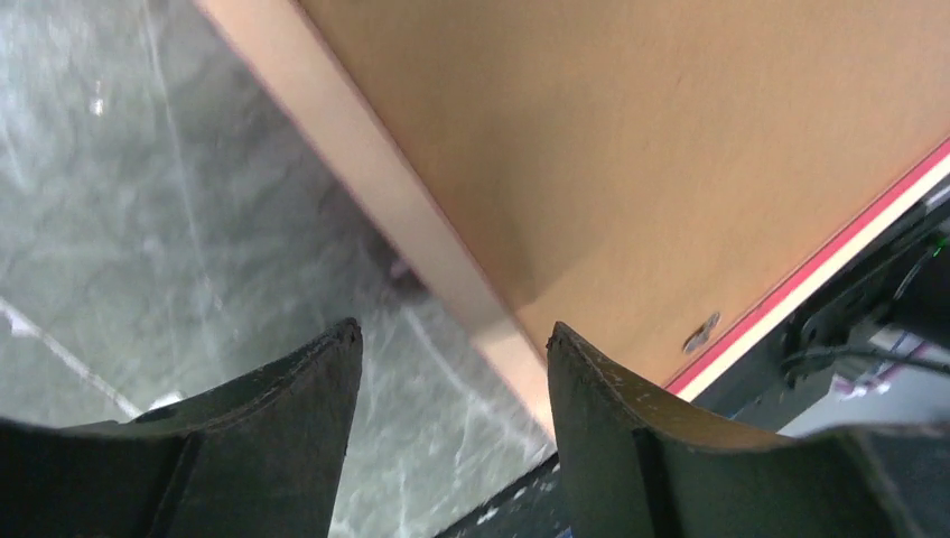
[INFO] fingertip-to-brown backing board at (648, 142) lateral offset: right: 0.06 metres
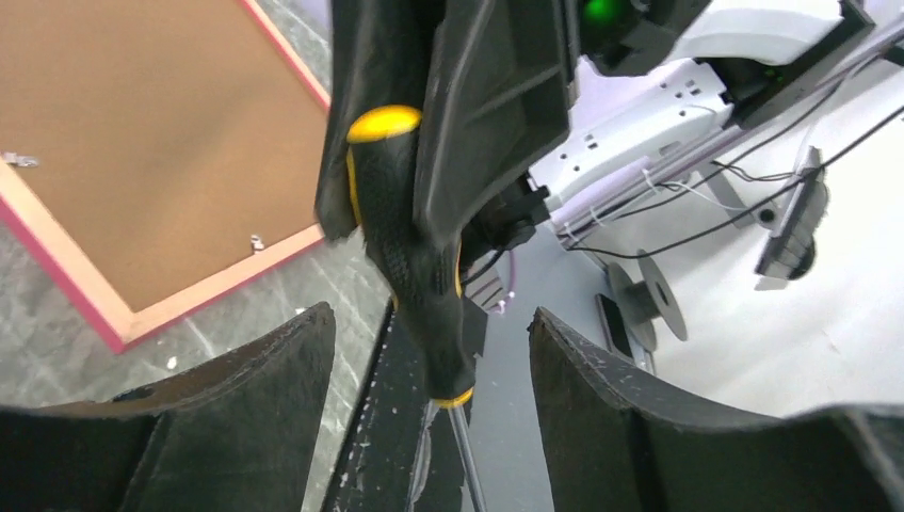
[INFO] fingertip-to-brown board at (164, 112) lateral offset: left: 0.24 metres
